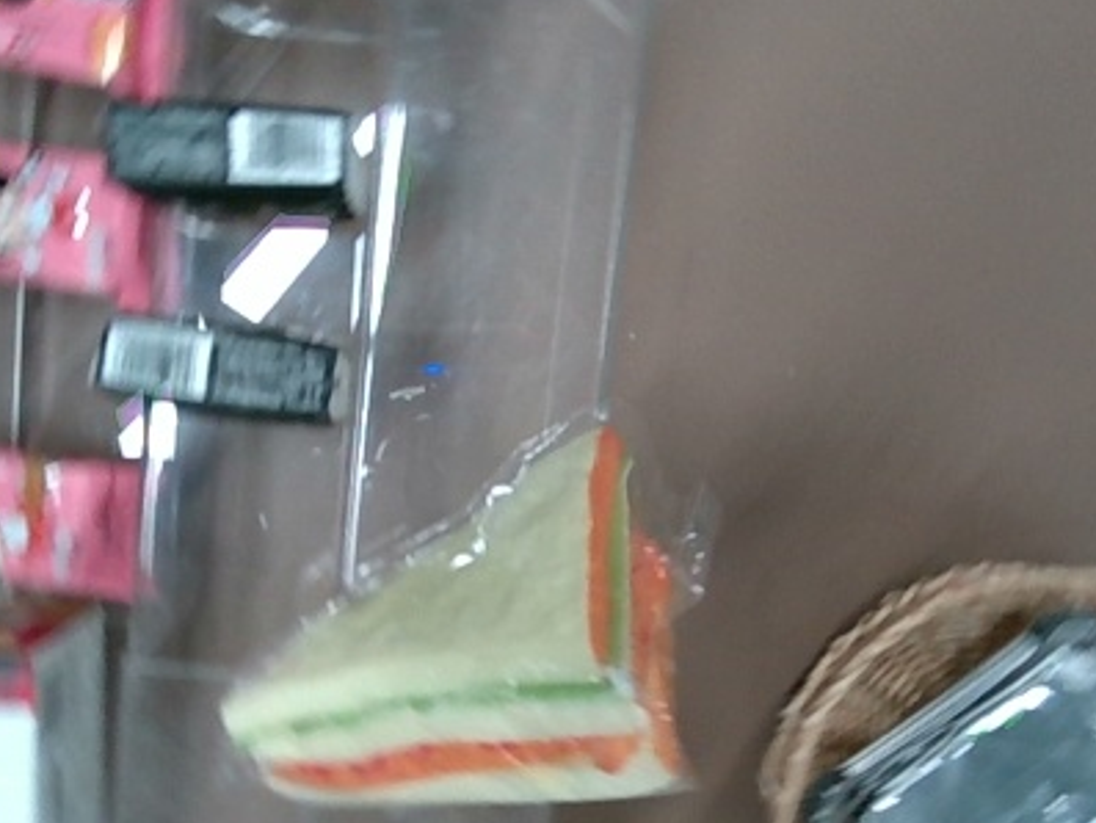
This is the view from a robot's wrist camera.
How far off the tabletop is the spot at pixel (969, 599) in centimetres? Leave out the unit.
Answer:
3.5
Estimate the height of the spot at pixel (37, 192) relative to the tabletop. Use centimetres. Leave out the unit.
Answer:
7.1
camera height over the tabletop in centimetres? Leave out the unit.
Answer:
48.3
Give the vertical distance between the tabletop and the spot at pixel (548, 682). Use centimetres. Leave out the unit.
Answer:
24.9
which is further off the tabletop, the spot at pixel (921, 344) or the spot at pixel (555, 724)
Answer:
spot at pixel (555, 724)
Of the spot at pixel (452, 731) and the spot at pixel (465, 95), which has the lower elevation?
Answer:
spot at pixel (465, 95)
